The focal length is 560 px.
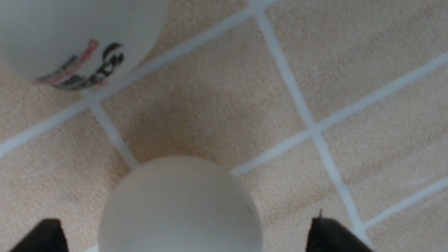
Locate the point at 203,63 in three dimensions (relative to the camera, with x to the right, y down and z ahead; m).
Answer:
(-0.005, -0.016, 0.144)

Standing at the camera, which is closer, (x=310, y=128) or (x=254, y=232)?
(x=254, y=232)

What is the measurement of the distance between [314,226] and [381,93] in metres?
0.059

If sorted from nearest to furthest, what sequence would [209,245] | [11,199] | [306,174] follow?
[209,245] < [11,199] < [306,174]

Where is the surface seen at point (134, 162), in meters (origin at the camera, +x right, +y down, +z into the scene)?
(-0.024, 0.010, 0.149)

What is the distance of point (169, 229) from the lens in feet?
0.394

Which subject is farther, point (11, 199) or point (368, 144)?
point (368, 144)

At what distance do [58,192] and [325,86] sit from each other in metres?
0.077

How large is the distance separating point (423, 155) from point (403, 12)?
0.147ft

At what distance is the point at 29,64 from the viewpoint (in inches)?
3.83

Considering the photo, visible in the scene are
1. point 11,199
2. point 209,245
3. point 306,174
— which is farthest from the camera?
point 306,174

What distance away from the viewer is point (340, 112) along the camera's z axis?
160 mm

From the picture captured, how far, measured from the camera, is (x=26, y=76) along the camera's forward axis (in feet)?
0.331

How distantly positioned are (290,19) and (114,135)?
54 mm

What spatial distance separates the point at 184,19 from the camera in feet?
0.453

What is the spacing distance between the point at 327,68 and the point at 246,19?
2.7 centimetres

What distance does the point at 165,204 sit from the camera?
0.401 ft

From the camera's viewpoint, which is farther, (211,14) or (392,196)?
(392,196)

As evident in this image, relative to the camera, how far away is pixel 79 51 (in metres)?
0.096

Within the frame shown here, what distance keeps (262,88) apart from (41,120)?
58 millimetres

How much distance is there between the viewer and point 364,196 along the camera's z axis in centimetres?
17.2

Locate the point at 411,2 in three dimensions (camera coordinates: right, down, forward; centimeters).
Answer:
(4.9, -3.3, 15.3)

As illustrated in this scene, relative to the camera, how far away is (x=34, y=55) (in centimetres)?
9.6
